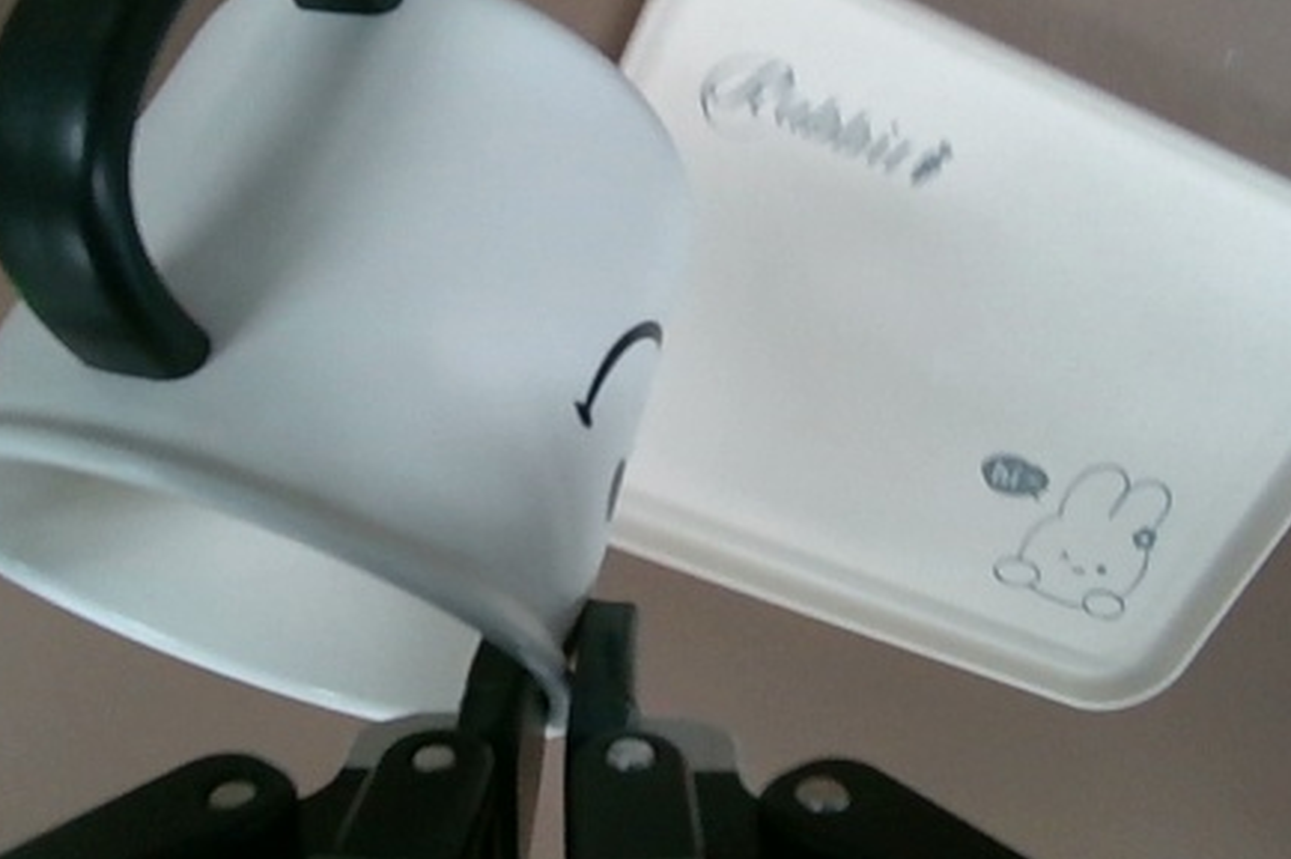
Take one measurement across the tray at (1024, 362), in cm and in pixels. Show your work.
Actual size: about 22.1 cm
Edges: (823, 619), (1078, 80)
Size in the image = sqrt((1078 - 823)^2 + (619 - 80)^2) = 596 px
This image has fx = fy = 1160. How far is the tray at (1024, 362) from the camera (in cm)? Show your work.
Distance = focal length * actual size / size in the image = 1160 * 22.1 / 596 = 43.0 cm
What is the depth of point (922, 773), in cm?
48.9
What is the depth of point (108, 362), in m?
0.121
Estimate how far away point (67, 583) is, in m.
0.162
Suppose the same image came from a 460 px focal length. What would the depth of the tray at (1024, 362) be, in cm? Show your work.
Distance = focal length * actual size / size in the image = 460 * 22.1 / 596 = 17.1 cm
